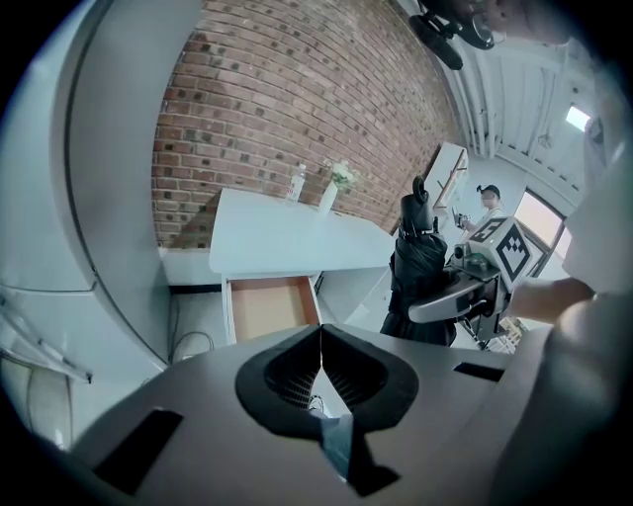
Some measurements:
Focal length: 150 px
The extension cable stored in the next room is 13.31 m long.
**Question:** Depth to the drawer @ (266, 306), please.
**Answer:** Roughly 511 mm.

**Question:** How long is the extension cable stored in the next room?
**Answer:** The extension cable is 13.31 m long.

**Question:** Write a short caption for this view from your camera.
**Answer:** White desk against a brick wall

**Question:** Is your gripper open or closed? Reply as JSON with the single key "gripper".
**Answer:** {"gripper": "closed"}

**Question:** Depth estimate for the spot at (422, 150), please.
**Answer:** Roughly 1133 mm.

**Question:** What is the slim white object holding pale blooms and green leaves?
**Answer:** A flower vase

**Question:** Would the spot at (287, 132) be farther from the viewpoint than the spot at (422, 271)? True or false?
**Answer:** True.

